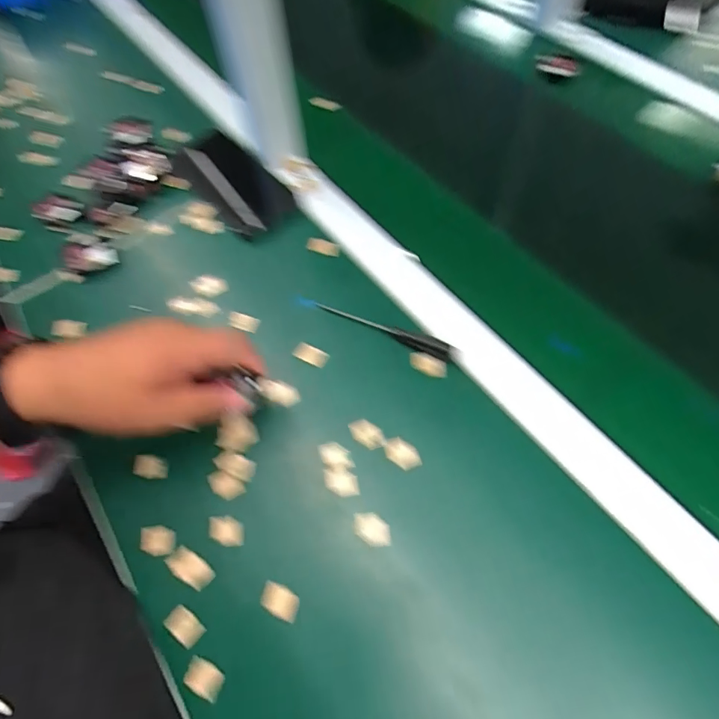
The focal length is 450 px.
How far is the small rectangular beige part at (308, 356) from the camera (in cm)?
39.7
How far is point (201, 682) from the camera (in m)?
0.285
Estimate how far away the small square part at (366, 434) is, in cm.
35.6
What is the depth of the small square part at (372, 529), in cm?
32.5
